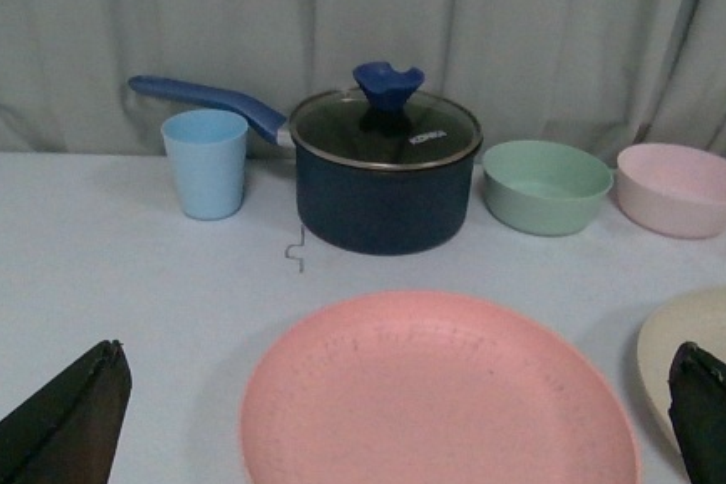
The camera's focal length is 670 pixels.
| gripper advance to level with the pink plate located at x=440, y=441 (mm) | 210 |
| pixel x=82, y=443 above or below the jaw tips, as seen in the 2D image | below |
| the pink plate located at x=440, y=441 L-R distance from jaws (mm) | 64 right |
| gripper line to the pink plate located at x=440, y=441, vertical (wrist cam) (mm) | 265 down |
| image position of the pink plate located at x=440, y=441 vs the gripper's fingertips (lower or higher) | lower |
